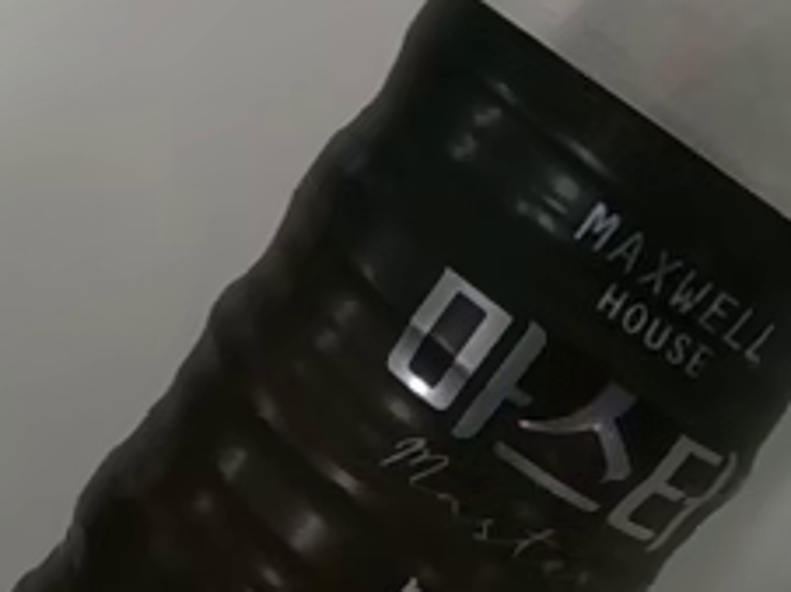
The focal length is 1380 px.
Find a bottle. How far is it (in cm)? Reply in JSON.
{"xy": [582, 246], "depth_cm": 15.0}
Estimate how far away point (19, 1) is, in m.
0.276
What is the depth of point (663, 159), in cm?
14.8
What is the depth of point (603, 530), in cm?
15.7
